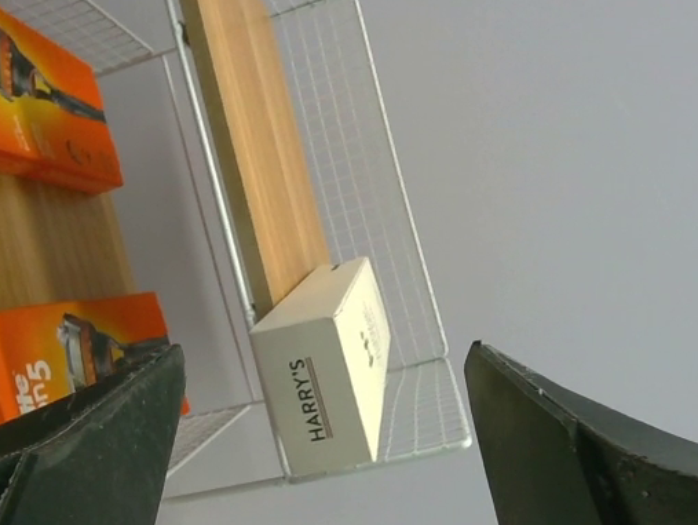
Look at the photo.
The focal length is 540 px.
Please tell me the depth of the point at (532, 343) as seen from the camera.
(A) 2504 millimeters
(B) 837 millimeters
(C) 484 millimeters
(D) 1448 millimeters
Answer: C
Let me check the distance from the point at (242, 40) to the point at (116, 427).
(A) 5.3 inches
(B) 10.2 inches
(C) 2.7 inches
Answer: B
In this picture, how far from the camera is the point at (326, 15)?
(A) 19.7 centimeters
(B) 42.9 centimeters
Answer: B
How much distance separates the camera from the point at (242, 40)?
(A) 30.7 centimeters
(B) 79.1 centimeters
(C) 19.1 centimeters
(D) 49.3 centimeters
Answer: A
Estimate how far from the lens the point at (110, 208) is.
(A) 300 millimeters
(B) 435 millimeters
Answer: B
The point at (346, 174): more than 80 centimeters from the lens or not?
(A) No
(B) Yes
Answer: A
